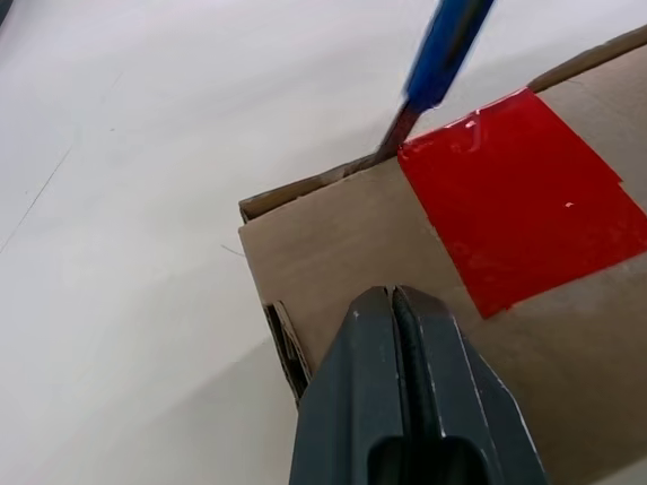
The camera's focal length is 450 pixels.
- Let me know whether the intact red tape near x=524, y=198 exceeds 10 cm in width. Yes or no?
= no
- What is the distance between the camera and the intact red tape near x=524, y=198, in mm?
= 109
